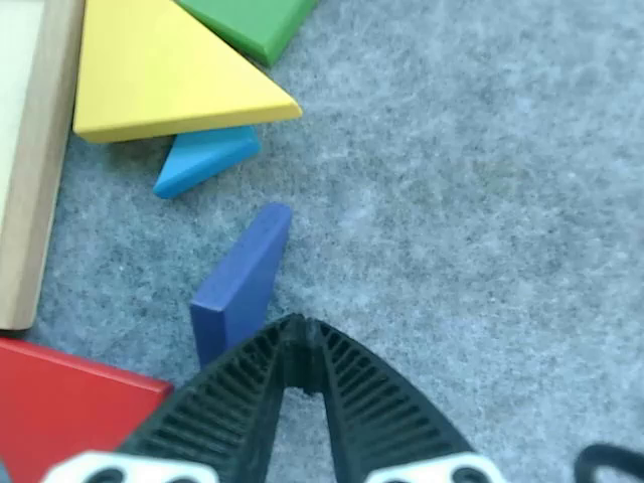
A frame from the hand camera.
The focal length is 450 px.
**Question:** Say the depth of pixel (25,261). No need to be exact.
**Answer:** 14 centimetres

**Question:** Estimate the real-world distance between pixel (337,195) and pixel (349,458). No need to be exact.
**Answer:** 8 centimetres

**Question:** Estimate how far from the lens pixel (260,59) is. No need to be exact.
**Answer:** 15 centimetres

**Question:** Checking: how far is pixel (337,195) from my camera right now? No need to be exact.
**Answer:** 14 centimetres

**Question:** quick q: pixel (398,42) farther from cam than pixel (349,458)?
**Answer:** yep

**Question:** Straight-line distance, pixel (350,38) to pixel (25,261)? No need to be exact.
**Answer:** 12 centimetres

**Question:** Could you estimate how far pixel (440,54) is from the camera? No need to be exact.
**Answer:** 15 centimetres

